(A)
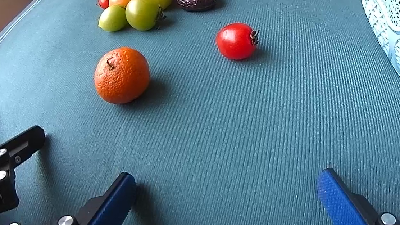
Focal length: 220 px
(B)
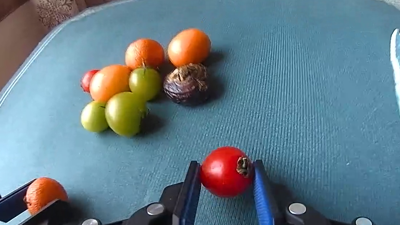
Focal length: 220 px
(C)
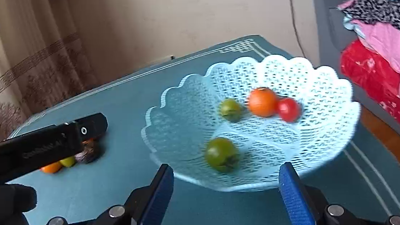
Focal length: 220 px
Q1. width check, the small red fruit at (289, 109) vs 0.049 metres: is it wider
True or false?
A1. false

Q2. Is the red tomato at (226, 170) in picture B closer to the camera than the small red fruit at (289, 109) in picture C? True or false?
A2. true

